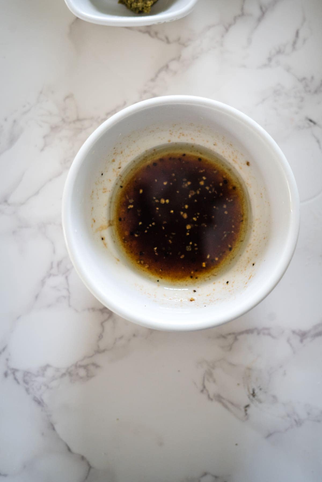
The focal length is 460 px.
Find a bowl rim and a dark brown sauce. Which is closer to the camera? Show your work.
Bowl rim: at (206, 318), depth ≈ 20.8 cm
Dark brown sauce: at (181, 213), depth ≈ 25.2 cm
Depths: 20.8 < 25.2
Answer: bowl rim
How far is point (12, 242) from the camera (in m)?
0.248
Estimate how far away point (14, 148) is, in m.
0.248
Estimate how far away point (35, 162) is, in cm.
24.7
